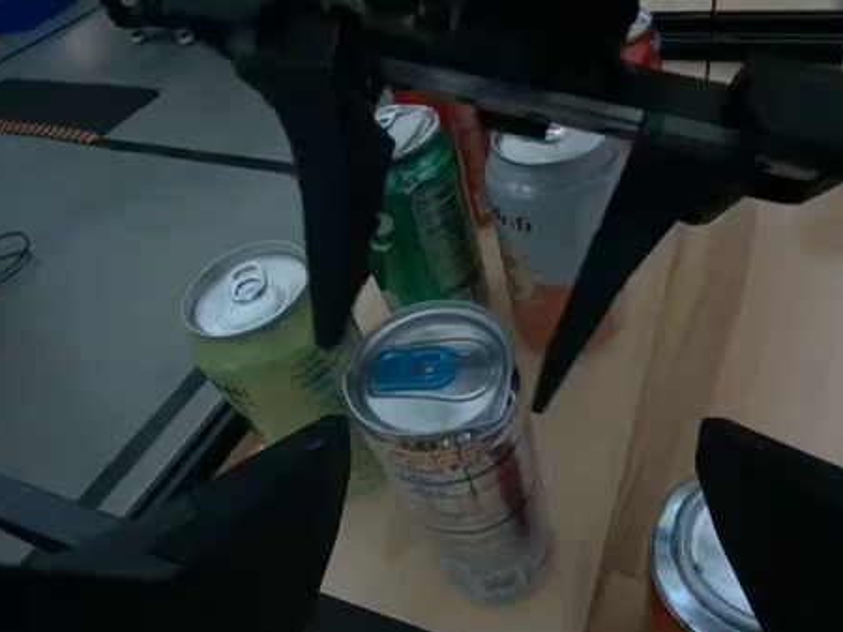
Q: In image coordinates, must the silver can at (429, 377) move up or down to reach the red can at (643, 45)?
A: up
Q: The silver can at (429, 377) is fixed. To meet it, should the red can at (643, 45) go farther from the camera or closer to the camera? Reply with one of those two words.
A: closer
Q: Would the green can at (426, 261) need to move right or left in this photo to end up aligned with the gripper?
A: right
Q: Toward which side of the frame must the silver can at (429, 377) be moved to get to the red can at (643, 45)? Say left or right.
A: right
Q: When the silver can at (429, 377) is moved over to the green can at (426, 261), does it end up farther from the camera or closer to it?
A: farther
